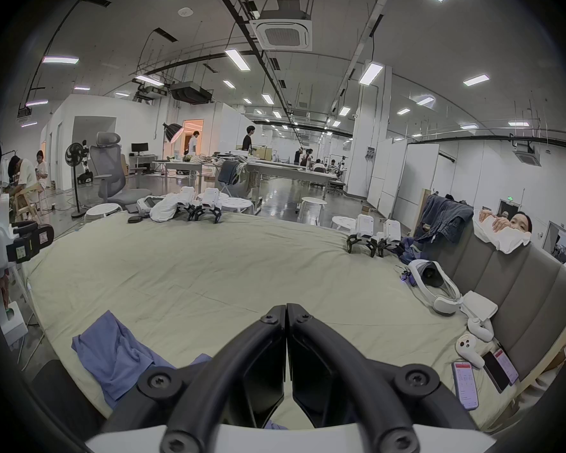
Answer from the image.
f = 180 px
<question>Need the farther of the point at (362, 123) and the point at (173, 209) from the camera.
a. the point at (173, 209)
b. the point at (362, 123)</question>
<answer>b.</answer>
<question>Is the gap between the camera and the point at (223, 314) smaller than 0.7 metres?
a. Yes
b. No</question>
<answer>a.</answer>
<question>For this photo, is the point at (191, 174) or the point at (236, 101) closer to the camera?
a. the point at (191, 174)
b. the point at (236, 101)</question>
<answer>a.</answer>
<question>Please tell me the depth of the point at (344, 118) as seen from the camera.
a. 6.41 metres
b. 2.93 metres</question>
<answer>a.</answer>
